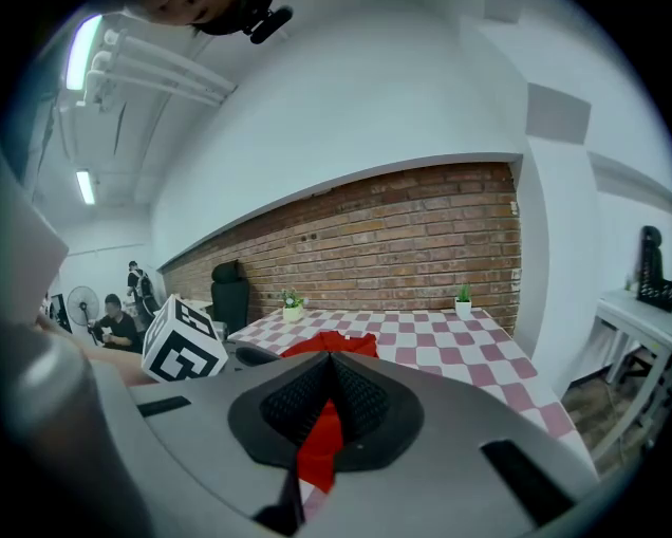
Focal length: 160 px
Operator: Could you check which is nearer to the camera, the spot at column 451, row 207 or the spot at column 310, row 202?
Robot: the spot at column 451, row 207
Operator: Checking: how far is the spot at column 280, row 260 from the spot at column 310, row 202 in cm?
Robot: 42.6cm
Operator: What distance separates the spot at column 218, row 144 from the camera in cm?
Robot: 97.4cm
